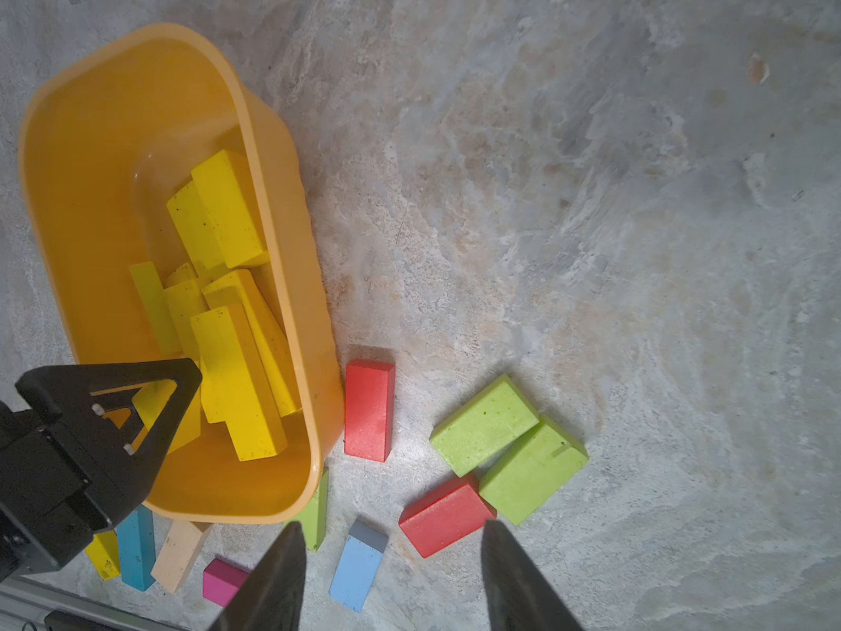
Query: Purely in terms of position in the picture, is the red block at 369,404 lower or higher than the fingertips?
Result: higher
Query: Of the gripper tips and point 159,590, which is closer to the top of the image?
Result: the gripper tips
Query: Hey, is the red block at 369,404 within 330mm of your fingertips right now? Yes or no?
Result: yes
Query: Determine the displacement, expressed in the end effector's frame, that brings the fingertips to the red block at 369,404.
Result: left 19mm / down 55mm / forward 122mm
